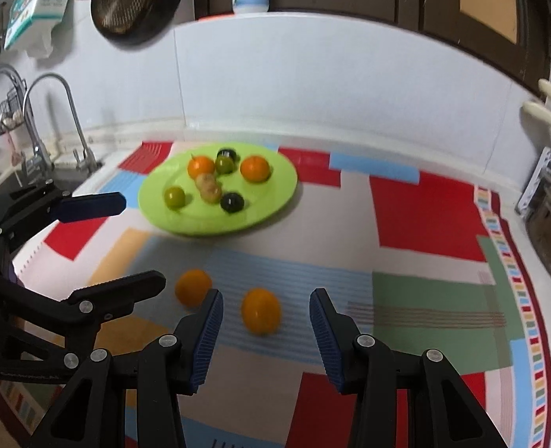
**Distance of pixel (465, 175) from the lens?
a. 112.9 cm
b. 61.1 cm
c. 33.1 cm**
c. 33.1 cm

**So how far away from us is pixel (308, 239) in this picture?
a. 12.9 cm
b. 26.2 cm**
b. 26.2 cm

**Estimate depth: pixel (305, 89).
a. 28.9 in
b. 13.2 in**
b. 13.2 in

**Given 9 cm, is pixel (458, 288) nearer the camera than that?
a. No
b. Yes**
a. No

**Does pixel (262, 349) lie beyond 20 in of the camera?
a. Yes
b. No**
b. No

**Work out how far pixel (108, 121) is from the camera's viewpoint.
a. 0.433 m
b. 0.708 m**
a. 0.433 m

